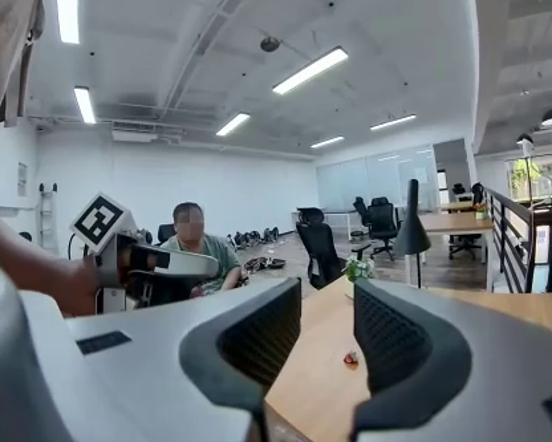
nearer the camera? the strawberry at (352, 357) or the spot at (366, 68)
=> the strawberry at (352, 357)
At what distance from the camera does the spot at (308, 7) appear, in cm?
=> about 157.2 cm
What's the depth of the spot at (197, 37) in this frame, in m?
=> about 1.924 m
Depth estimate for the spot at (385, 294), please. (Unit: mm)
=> about 83 mm
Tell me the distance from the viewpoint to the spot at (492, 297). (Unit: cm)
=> about 48.7 cm
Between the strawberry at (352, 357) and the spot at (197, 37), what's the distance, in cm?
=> about 329.4 cm
